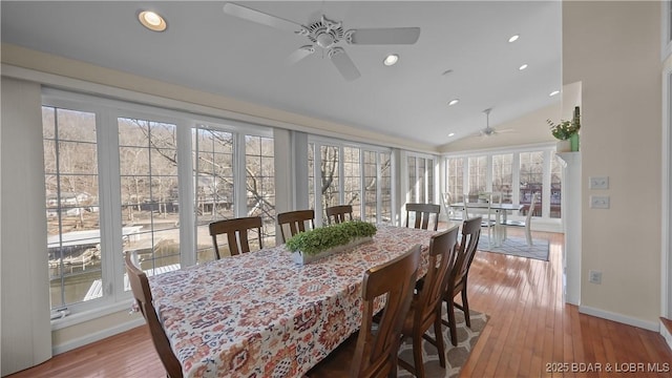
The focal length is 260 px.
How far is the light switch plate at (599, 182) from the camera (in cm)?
241.6
